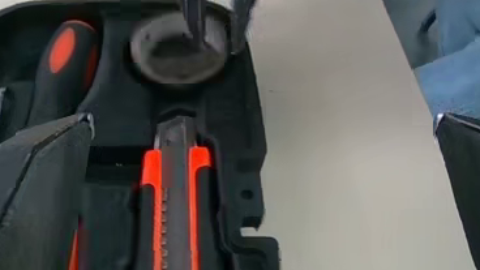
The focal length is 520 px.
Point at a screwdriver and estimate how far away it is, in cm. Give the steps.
Location: (65, 71)
Edge pixels: (37, 69), (91, 82)
Apparent size = sqrt((91 - 37)^2 + (82 - 69)^2) = 56 px
Physical size: about 2.7 cm
Depth = focal length * physical size / apparent size = 520 * 2.7 / 56 = 25.1 cm
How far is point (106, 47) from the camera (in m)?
0.259
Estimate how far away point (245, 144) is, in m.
0.217
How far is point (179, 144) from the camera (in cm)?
22.4
